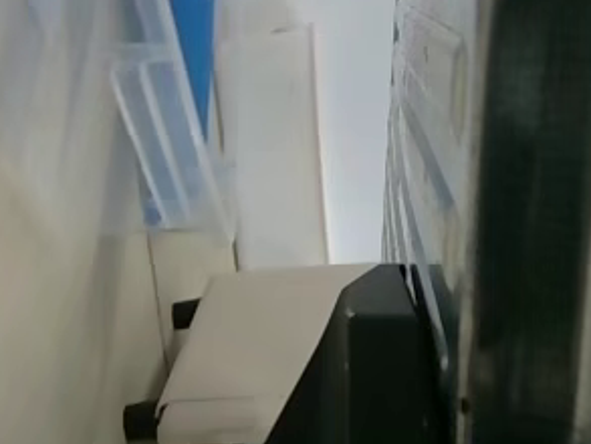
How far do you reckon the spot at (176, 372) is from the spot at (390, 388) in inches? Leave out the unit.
10.2
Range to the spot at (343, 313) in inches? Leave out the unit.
2.9
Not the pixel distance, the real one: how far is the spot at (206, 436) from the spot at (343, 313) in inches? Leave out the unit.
8.9
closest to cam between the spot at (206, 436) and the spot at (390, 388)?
spot at (390, 388)
